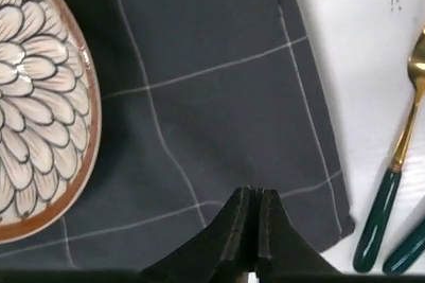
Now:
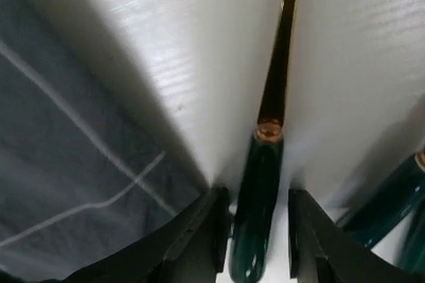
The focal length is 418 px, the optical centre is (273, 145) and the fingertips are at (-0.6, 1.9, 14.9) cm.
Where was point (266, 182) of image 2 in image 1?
[388, 192]
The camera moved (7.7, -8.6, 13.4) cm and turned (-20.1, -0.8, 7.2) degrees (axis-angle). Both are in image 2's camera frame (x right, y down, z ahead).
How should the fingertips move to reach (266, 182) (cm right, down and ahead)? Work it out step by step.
In image 1: (388, 192)
Lens distortion: small
Corrected for the turn = (388, 192) rotated by (20.1, 0.8, -7.2) degrees = (393, 28)
Disparity in y = 28 - 182 = -154 px
Pixels from centre = 28 - 145 = -117 px
Depth = (focal length * move down - pixels from centre * move ahead) / disparity = (418 * (-8.6) - (-117) * 13.4) / (-154) = (-3594.8 - (-1567.8)) / (-154) = -2027 / (-154) = 13.2 cm
Right of the camera = (x - centre x) * depth / focal length = (266 - 273) * 13.2 / 418 = -0.2 cm
Down from the camera = (y - centre y) * depth / focal length = (182 - 145) * 13.2 / 418 = 1.2 cm
Offset = (right, down, depth) - fingertips = (-0.2, 1.2, 13.2) - (-0.6, 1.9, 14.9) = (0.4, -0.7, -1.7) cm
Would the fingertips close on that exact spot? no
